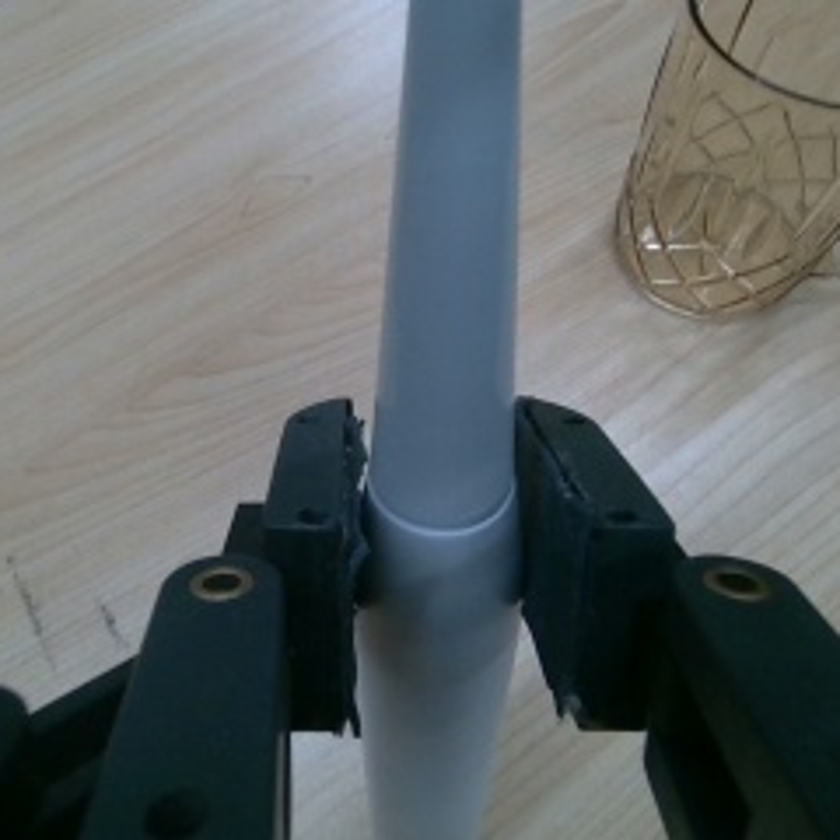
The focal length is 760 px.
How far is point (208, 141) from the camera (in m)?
0.32
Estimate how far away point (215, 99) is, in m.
0.33
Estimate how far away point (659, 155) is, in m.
0.23
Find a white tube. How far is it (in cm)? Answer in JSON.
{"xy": [435, 621], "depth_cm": 9.2}
